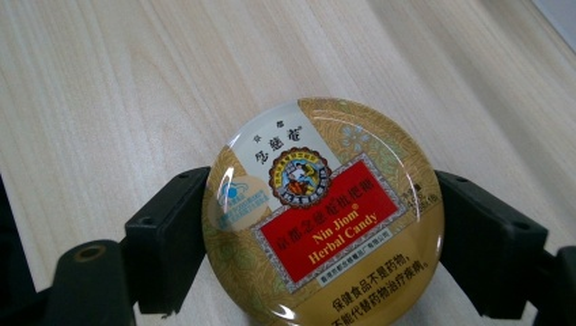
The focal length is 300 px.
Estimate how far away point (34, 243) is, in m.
0.11
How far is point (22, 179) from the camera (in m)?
0.11
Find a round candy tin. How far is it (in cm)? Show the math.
Location: (322, 212)
Edges: (203, 211), (442, 211)
Size in the image = 442 − 203 = 239 px
Actual size ≈ 5.8 cm
Depth = focal length × actual size ÷ size in the image = 300 × 5.8 ÷ 239 = 7.3 cm
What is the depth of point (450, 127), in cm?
11.4
